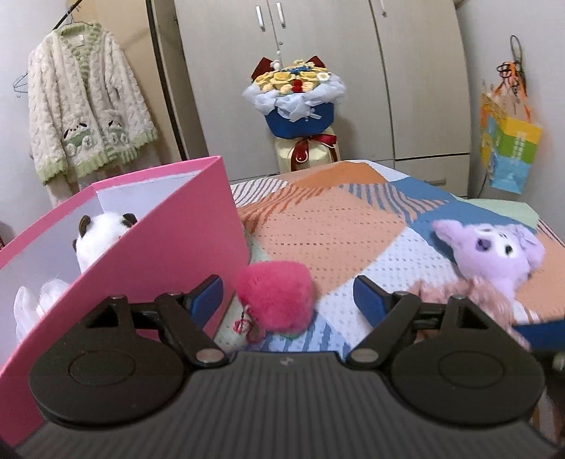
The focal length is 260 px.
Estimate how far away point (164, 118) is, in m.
1.03
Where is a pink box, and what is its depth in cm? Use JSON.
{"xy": [187, 236], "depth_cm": 16.3}
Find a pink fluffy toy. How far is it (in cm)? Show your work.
Location: (275, 292)
Opposite edges: (240, 301), (314, 301)
Size in the image = 314 - 240 = 74 px
Actual size ≈ 5.4 cm
Depth = focal length * actual size / size in the image = 260 * 5.4 / 74 = 19.0 cm
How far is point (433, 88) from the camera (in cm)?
75.4
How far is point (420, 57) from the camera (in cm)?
70.9
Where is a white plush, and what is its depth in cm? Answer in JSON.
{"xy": [102, 230], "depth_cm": 17.6}
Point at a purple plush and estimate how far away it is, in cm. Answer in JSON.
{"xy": [503, 255], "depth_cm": 14.1}
